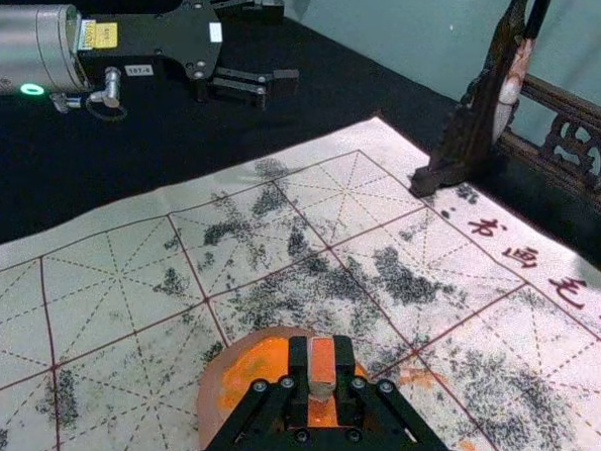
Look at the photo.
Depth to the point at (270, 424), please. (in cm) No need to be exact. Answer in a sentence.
From the viewpoint of this photo, the point at (270, 424) is 13 cm away.
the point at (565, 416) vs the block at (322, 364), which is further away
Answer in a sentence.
Of the point at (565, 416) and the block at (322, 364), the one farther from the camera is the point at (565, 416).
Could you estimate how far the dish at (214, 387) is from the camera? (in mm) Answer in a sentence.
From the lens, the dish at (214, 387) is about 215 mm away.
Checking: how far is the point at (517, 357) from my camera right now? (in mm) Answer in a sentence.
Along the camera's viewing axis, the point at (517, 357) is 234 mm out.
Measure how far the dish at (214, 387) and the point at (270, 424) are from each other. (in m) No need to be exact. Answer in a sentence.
The segment joining the dish at (214, 387) and the point at (270, 424) has a length of 0.10 m.
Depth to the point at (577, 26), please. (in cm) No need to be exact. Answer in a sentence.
From the viewpoint of this photo, the point at (577, 26) is 33 cm away.
